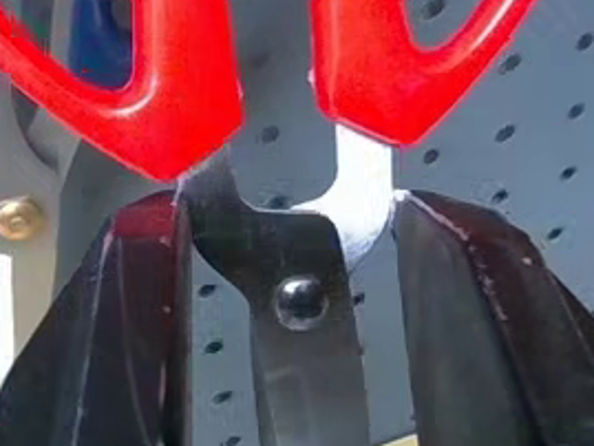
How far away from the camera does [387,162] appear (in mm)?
109

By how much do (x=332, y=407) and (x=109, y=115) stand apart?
0.161 ft

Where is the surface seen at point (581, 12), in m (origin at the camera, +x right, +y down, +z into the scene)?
(0.078, -0.059, 0.244)

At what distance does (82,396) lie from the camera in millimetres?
69

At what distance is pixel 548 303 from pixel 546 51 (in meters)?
0.180

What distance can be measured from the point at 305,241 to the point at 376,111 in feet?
0.062

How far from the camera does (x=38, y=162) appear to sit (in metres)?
0.169

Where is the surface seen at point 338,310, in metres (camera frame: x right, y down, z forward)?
(0.005, 0.011, 0.114)

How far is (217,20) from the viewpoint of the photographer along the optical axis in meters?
0.098

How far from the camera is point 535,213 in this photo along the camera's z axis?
0.288 metres

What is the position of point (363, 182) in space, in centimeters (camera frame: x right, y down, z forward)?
(0.8, -0.5, 11.0)

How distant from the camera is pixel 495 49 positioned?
10.5 centimetres

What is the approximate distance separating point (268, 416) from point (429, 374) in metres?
0.026

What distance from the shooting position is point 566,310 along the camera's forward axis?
0.272 feet

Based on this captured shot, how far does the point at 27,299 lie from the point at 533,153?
0.158 metres

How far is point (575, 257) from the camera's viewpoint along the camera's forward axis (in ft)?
1.020

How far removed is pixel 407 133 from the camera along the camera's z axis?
10.6 centimetres

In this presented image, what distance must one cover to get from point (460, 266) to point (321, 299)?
26mm
